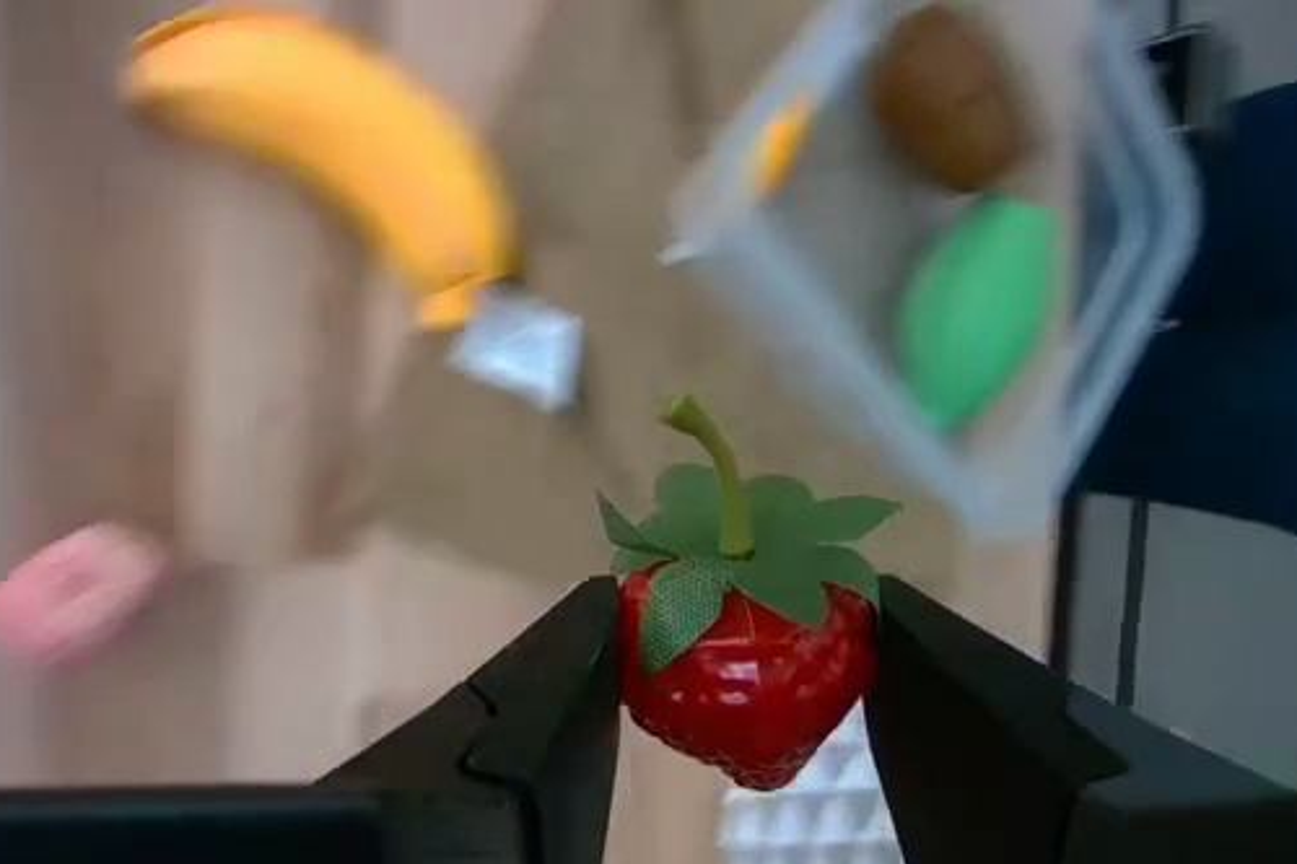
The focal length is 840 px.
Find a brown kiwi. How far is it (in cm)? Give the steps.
Location: (945, 105)
Opposite edges: (884, 133), (1007, 72)
Apparent size = √((1007 - 884)² + (133 - 72)²) = 137 px
Actual size ≈ 4.6 cm
Distance = focal length · actual size / apparent size = 840 · 4.6 / 137 = 28.2 cm
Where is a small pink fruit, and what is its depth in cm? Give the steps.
Location: (68, 595)
Opposite edges: (44, 549), (109, 636)
Apparent size = √((109 - 44)² + (636 - 549)²) = 109 px
Actual size ≈ 2.4 cm
Distance = focal length · actual size / apparent size = 840 · 2.4 / 109 = 18.5 cm
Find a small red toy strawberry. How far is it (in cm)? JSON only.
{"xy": [750, 587], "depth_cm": 9.7}
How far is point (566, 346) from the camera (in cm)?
23.9
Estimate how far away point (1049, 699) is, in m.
0.072
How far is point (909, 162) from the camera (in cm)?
31.4
